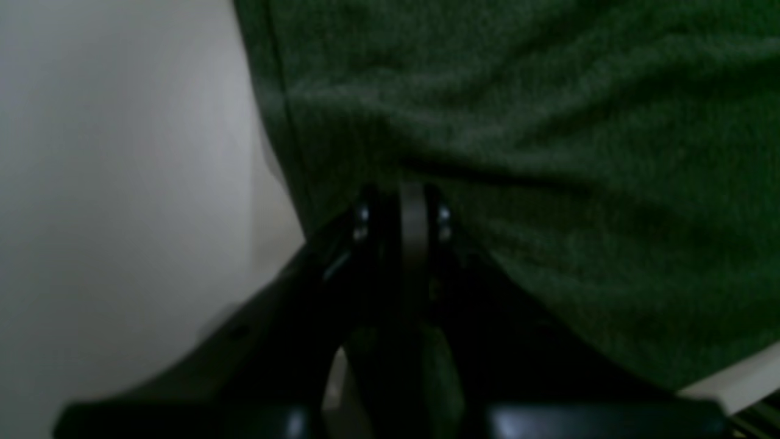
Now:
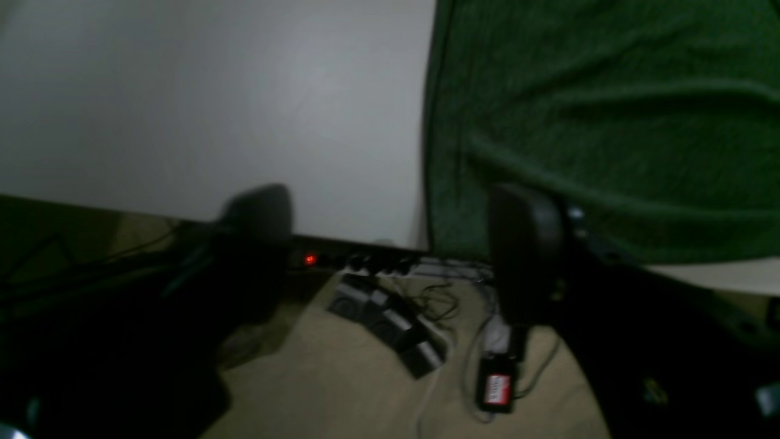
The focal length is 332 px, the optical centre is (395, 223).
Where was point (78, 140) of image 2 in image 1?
out of view
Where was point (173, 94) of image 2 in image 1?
out of view
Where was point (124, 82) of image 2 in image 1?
out of view
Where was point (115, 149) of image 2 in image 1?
out of view
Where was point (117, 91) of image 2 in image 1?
out of view
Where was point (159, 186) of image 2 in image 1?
out of view
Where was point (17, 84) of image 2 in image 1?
out of view
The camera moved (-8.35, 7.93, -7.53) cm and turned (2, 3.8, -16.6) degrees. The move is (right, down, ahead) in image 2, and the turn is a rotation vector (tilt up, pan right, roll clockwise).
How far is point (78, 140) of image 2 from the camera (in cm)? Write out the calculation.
Match in image 1: out of view, so can't triangulate
Depth by eye ~ 17.8 cm
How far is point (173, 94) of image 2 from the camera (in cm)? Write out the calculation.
Match in image 1: out of view, so can't triangulate
Depth by eye ~ 18.1 cm
